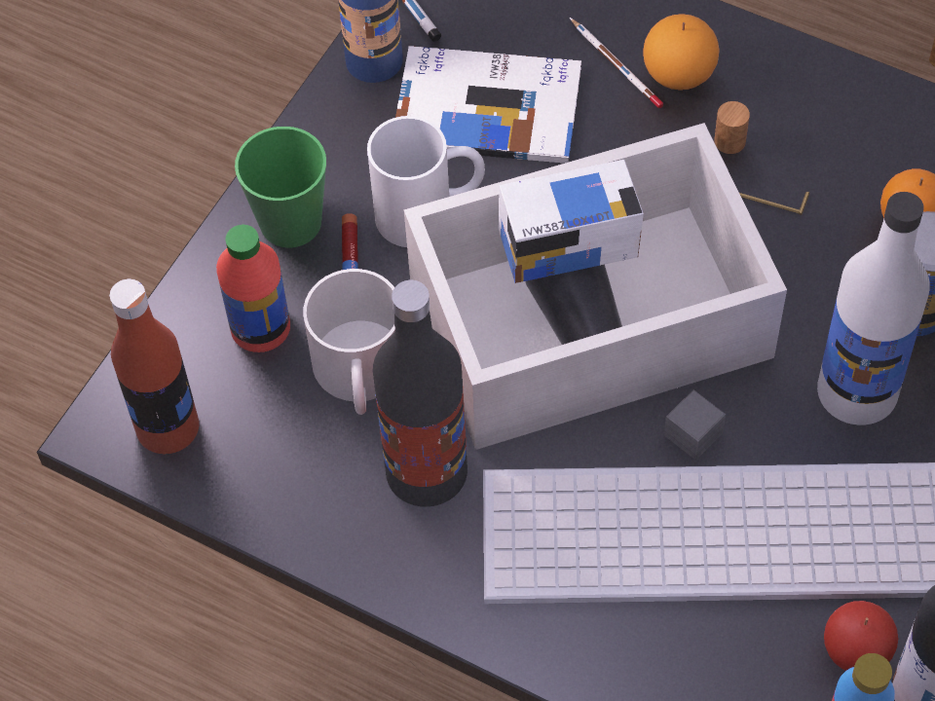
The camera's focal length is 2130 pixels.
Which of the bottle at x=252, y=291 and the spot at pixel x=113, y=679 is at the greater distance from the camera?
The spot at pixel x=113, y=679
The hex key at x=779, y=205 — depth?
6.9 ft
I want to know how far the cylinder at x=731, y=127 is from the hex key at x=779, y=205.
0.3 ft
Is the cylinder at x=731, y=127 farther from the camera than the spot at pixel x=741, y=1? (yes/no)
No
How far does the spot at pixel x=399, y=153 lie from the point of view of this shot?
6.9 ft
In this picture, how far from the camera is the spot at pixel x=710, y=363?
6.6 ft
